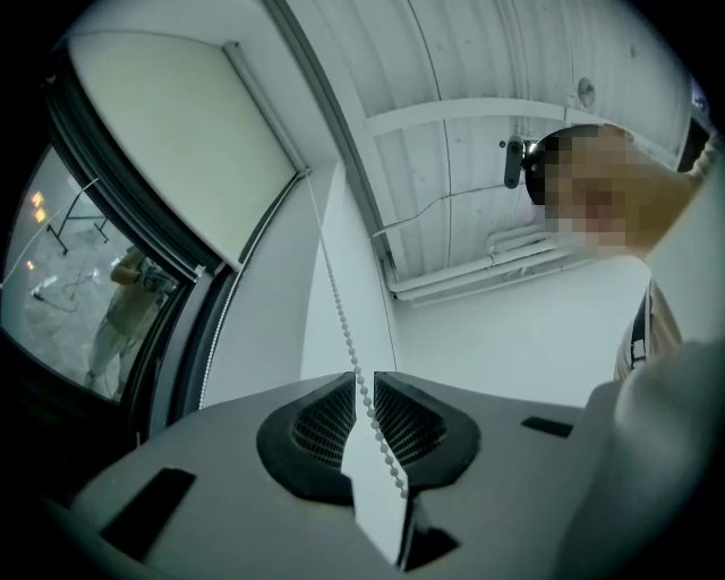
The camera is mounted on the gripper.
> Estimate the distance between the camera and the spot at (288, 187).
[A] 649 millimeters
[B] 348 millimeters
[A]
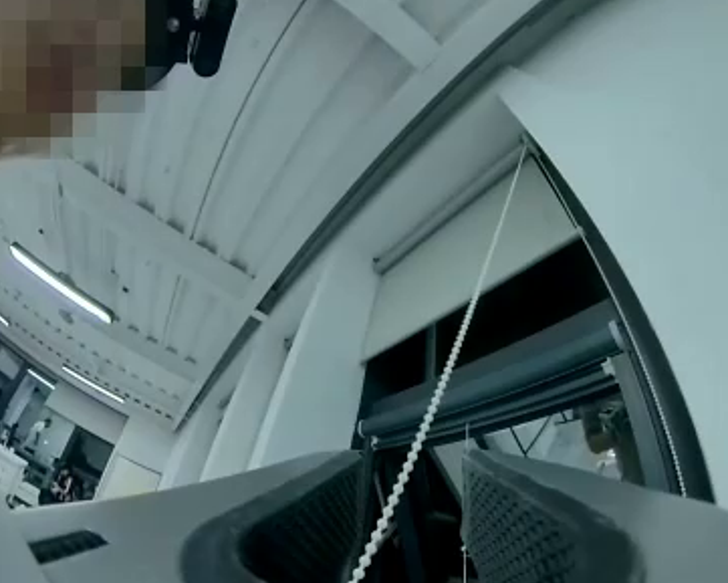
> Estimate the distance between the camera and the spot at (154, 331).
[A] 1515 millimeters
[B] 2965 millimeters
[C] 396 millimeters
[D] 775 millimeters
[B]
